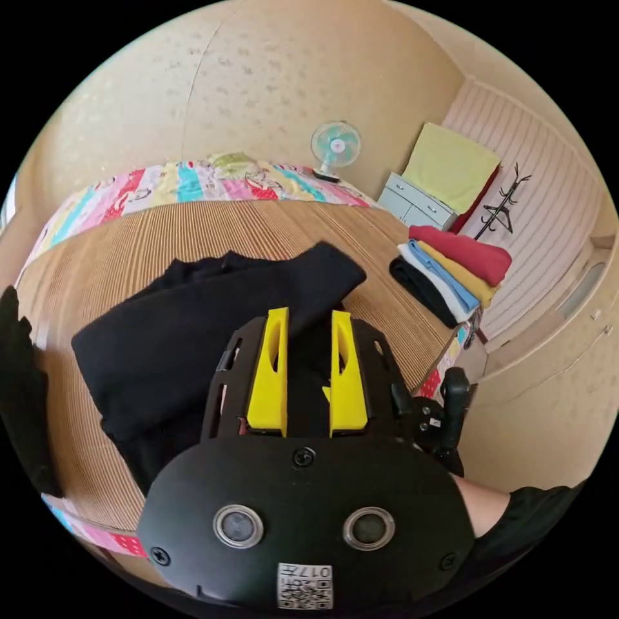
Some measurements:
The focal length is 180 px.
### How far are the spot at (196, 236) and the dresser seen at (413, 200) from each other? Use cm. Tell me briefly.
Around 243.8 centimetres.

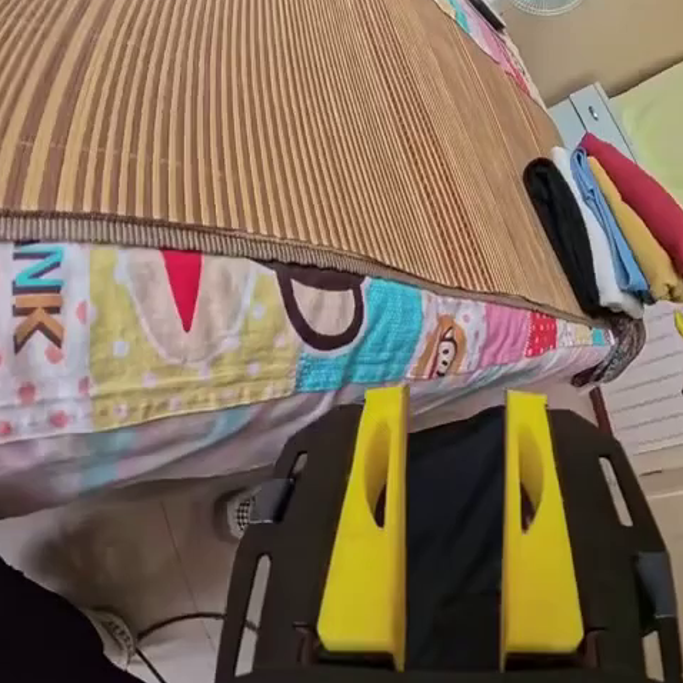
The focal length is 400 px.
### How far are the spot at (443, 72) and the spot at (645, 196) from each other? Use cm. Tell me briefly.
Around 51.2 centimetres.

